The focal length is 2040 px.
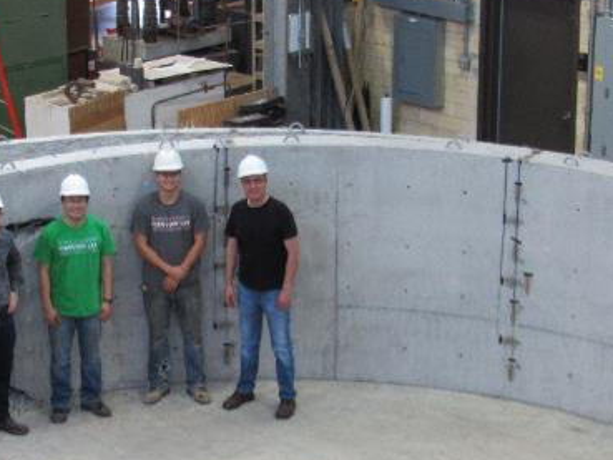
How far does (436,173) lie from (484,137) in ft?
16.0

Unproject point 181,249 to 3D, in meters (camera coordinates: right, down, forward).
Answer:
(-0.81, 0.13, 13.26)

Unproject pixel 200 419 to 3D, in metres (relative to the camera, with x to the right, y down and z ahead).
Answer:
(-0.70, 1.24, 13.36)

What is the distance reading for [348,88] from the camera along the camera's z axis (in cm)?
1888

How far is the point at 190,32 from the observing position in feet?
65.9

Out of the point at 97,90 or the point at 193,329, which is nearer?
the point at 193,329

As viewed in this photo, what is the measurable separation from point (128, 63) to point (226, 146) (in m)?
5.68

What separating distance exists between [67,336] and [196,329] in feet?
3.00

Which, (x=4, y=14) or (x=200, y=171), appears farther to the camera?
(x=4, y=14)

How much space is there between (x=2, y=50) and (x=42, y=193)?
6.30 m

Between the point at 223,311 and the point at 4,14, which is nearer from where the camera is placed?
the point at 223,311

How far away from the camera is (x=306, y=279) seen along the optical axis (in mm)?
13810

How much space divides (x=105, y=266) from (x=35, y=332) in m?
0.75

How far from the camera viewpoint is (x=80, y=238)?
12.9 m

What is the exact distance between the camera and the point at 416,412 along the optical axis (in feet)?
44.2

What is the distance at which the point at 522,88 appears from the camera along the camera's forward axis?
17866mm

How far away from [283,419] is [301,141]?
6.03ft

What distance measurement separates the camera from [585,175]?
12928 millimetres

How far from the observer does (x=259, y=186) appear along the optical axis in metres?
13.0

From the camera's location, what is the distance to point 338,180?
13584 mm

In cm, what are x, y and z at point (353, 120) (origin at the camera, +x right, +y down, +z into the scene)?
(43, -101, 1895)
